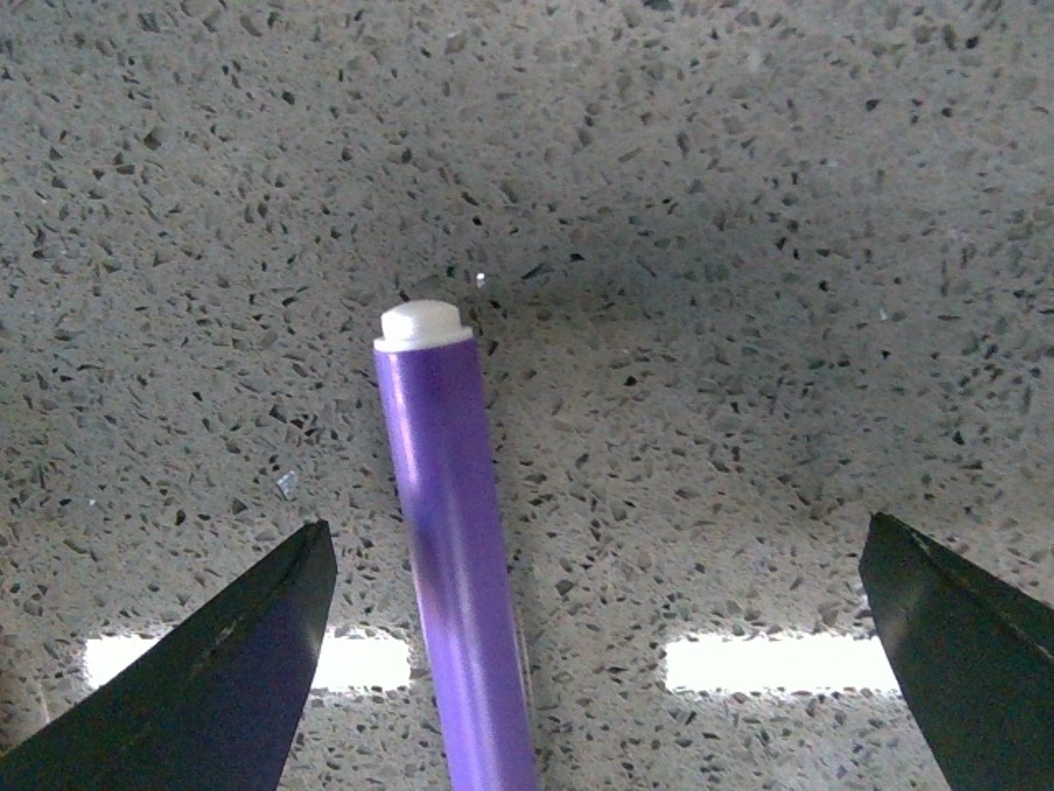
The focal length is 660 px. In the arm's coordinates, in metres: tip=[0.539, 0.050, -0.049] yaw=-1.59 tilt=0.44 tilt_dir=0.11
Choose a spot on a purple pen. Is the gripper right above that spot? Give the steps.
Purple pen: at (425, 355)
Going straight down, the gripper lands at: (581, 524)
Error right in the picture ~ -0.024 m
Error up in the picture ~ 0.029 m
Picture right, in the arm's axes = (cos(yaw), sin(yaw)) = (cos(-1.59), sin(-1.59)) = (-0.019, -1.000)
Picture up, in the arm's axes = (-sin(yaw), cos(yaw)) = (1.000, -0.019)
Move = error right * picture right + error up * picture up = -0.024 * (-0.019, -1.000) + 0.029 * (1.000, -0.019) = (0.029, 0.023) m
New position = tip + move = (0.539, 0.050) + (0.029, 0.023) = (0.568, 0.073) m
Distance to move = sqrt(0.029**2 + 0.023**2) = 0.037 m
Lined up (within 0.02 m)? 0.037 >= 0.02, so no
